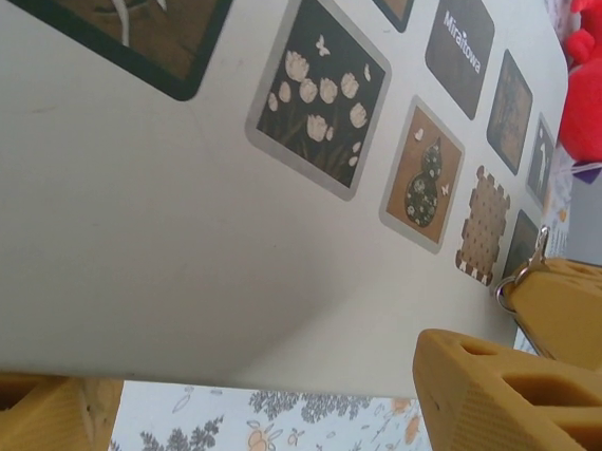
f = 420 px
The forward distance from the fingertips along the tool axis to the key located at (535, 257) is 75 millimetres.
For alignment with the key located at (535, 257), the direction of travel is right.
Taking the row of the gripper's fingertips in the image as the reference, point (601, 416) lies below it.
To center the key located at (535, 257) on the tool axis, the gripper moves 112 millimetres to the right and 24 millimetres down.
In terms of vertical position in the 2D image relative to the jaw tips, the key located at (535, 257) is further up.
